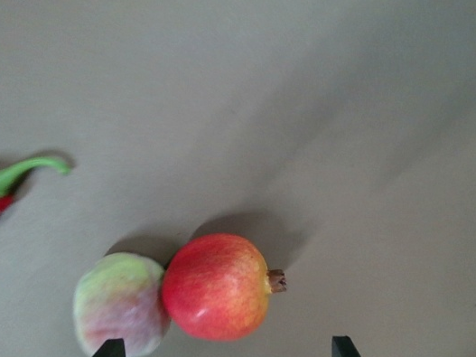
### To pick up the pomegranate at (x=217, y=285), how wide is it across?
approx. 7.5 cm

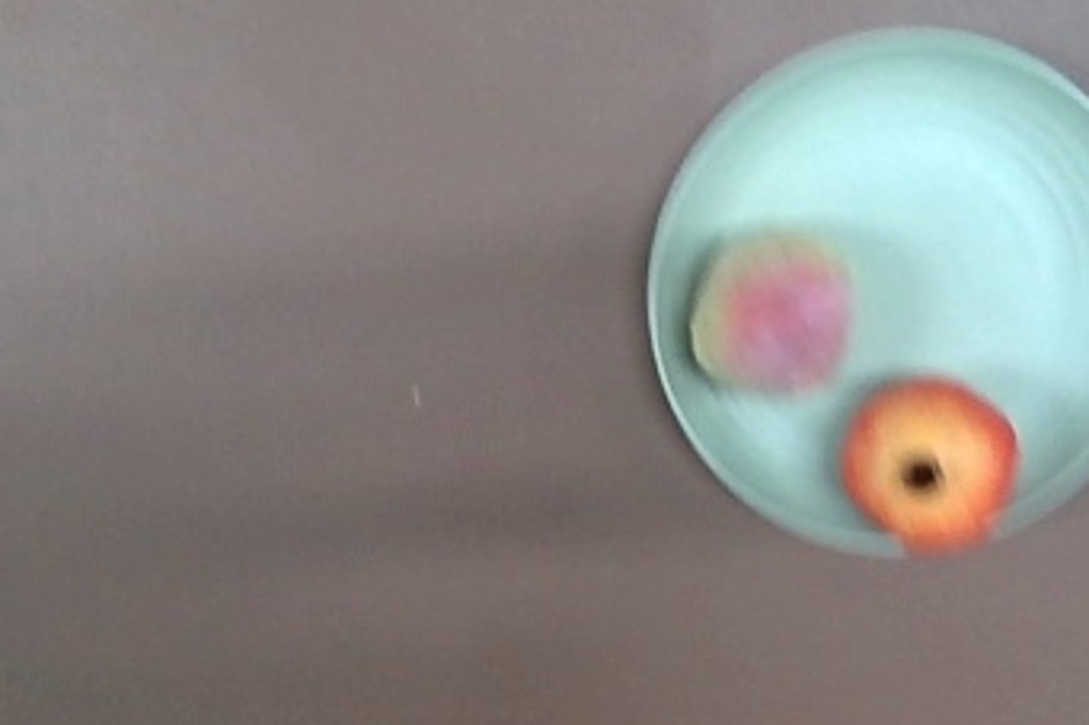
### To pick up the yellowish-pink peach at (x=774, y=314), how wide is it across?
approx. 7.1 cm

